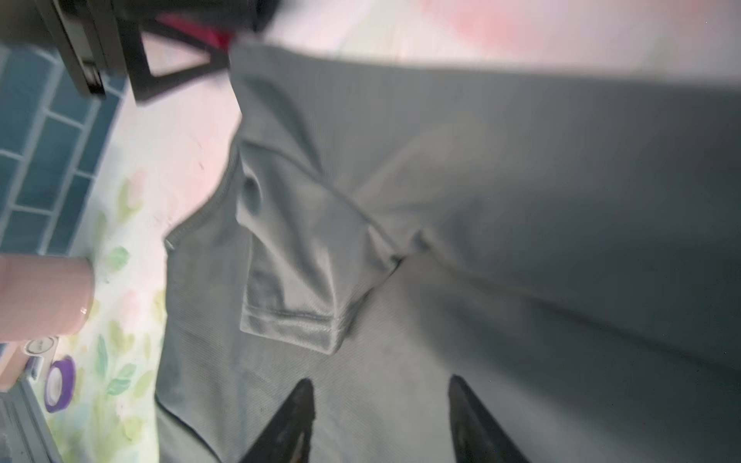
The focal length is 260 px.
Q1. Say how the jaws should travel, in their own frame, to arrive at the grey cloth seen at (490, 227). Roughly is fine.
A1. right 6 centimetres, up 3 centimetres, forward 7 centimetres

